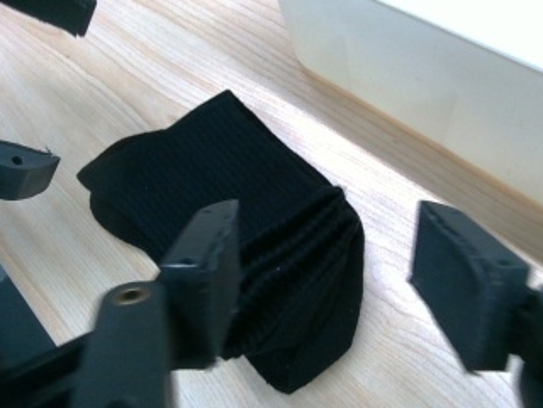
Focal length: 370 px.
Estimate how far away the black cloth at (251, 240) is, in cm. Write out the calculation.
Actual size ≈ 14.9 cm
Endpoints: (152, 132), (348, 345)
Apparent size = √((348 - 152)² + (345 - 132)²) = 289 px
Depth = focal length · actual size / apparent size = 370 · 14.9 / 289 = 19.1 cm
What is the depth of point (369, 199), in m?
0.183
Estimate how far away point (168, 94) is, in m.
0.235
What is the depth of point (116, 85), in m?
0.248
